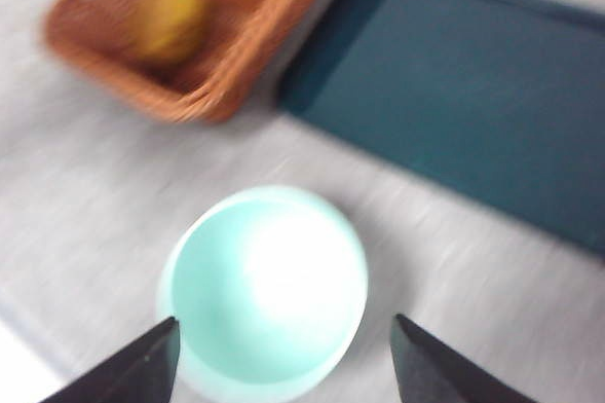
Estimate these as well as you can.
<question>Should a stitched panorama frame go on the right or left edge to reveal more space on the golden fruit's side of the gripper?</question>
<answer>left</answer>
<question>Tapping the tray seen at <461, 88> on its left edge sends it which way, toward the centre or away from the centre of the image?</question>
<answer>away from the centre</answer>
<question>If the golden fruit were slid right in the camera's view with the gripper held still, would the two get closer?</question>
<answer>yes</answer>
